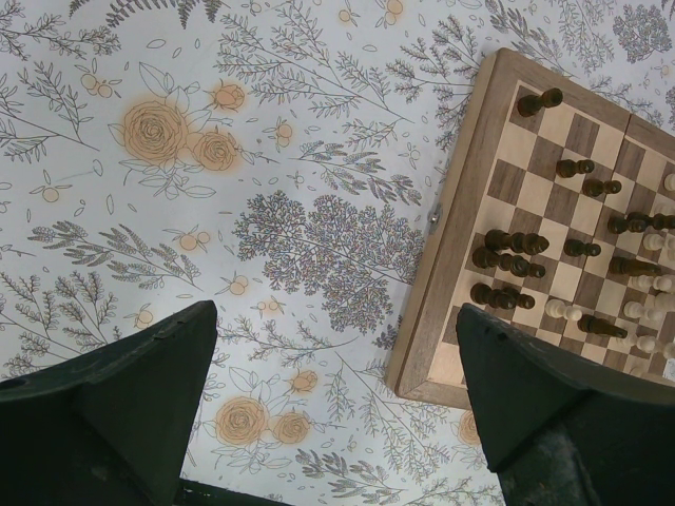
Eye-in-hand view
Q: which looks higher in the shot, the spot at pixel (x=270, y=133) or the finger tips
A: the spot at pixel (x=270, y=133)
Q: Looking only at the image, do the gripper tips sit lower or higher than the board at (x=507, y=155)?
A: lower
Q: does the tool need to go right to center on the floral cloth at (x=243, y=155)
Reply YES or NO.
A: NO
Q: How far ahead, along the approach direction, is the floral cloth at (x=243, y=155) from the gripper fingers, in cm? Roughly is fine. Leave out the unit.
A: 16
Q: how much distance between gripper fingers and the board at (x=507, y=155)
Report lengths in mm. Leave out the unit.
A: 249
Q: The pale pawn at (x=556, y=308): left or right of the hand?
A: right
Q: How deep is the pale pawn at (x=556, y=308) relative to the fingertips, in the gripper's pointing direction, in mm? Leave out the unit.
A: 117
